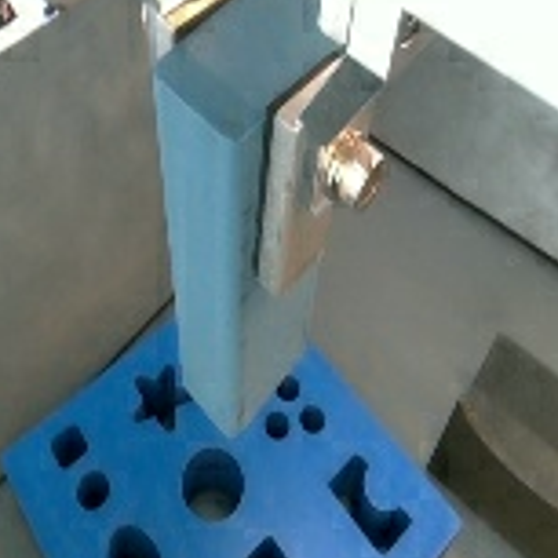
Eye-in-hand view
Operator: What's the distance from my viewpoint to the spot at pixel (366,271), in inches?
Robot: 22.5in.
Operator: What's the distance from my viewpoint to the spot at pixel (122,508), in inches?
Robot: 14.6in.
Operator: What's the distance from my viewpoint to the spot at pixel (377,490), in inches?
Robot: 15.7in.
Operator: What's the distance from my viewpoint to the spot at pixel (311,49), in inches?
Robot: 5.3in.
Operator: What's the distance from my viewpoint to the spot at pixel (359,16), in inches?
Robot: 4.0in.
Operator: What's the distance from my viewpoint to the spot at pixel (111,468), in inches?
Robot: 15.1in.
